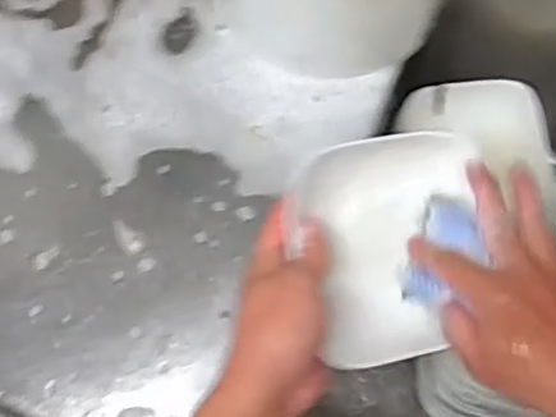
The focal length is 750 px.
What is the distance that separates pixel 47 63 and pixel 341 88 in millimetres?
249

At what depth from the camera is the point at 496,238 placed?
49.8 cm

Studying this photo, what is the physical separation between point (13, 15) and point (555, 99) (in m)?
0.64

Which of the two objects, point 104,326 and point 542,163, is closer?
point 104,326

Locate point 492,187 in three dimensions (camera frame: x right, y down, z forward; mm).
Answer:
(146, -14, 505)

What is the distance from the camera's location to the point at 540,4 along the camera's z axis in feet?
2.52

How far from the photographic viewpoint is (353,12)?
1.865ft

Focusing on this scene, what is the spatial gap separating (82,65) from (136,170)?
0.11 metres

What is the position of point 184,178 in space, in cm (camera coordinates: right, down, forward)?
(-7.5, -2.4, 60.4)

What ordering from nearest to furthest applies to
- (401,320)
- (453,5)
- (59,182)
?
1. (401,320)
2. (59,182)
3. (453,5)

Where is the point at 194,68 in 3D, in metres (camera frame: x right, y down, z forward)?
(-0.070, -0.119, 0.635)

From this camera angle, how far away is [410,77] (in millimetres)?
855

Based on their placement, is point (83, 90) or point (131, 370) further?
point (83, 90)

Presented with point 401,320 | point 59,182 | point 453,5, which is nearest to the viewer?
point 401,320

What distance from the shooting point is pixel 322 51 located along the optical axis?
61.0 cm

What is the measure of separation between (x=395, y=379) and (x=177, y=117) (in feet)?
1.38

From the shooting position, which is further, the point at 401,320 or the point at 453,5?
the point at 453,5

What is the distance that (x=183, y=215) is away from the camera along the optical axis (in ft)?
1.94

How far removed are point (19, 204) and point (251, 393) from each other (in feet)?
0.91

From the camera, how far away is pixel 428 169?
1.774ft

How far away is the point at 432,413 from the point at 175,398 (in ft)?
1.15

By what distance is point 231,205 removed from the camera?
59.2 cm

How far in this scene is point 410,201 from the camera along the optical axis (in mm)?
546
